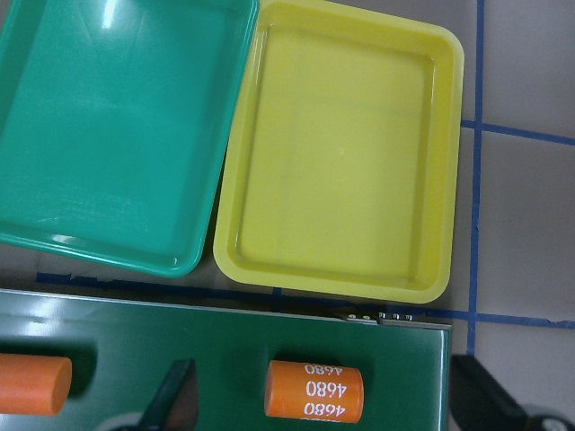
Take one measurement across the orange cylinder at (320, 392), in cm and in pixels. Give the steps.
Physical size ~ 8.3 cm
Edges: (266, 388), (363, 396)
Size in the image = sqrt((363 - 266)**2 + (396 - 388)**2) = 97 px
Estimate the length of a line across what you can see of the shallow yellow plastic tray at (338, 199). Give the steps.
Physical size ~ 25.8 cm
Edges: (231, 134), (456, 163)
Size in the image = sqrt((456 - 231)**2 + (163 - 134)**2) = 227 px
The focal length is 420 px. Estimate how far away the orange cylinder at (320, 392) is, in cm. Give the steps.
Depth = focal length * physical size / size in the image = 420 * 8.3 / 97 = 35.9 cm
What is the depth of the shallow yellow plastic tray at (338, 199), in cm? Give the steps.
Depth = focal length * physical size / size in the image = 420 * 25.8 / 227 = 47.7 cm
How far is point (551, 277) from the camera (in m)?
0.516
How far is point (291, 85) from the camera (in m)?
0.488
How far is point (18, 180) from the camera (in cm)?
43.0
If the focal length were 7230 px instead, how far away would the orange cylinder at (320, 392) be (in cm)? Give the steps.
Depth = focal length * physical size / size in the image = 7230 * 8.3 / 97 = 618.6 cm
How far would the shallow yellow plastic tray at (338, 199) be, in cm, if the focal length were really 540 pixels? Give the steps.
Depth = focal length * physical size / size in the image = 540 * 25.8 / 227 = 61.4 cm
